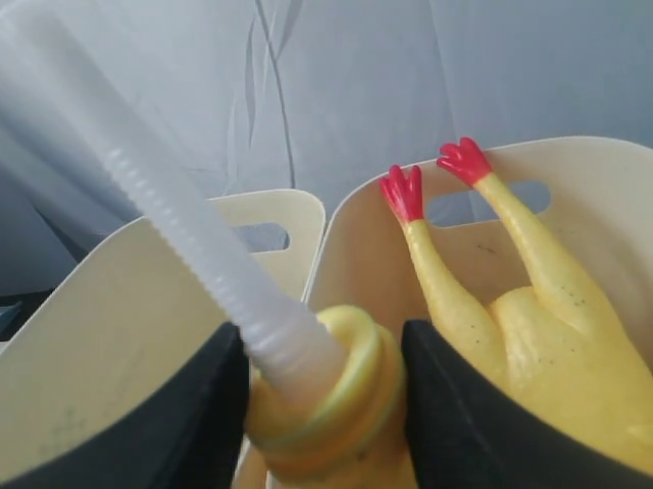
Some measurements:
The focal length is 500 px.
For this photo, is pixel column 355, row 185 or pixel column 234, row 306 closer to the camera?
That's pixel column 234, row 306.
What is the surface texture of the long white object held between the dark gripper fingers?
Ribbed
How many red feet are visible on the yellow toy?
Two
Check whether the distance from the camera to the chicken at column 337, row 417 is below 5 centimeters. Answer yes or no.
No
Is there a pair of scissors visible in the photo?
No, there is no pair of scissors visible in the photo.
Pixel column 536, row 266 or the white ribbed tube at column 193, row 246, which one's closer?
The white ribbed tube at column 193, row 246, by the look of it.
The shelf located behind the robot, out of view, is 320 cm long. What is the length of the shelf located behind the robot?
320 cm
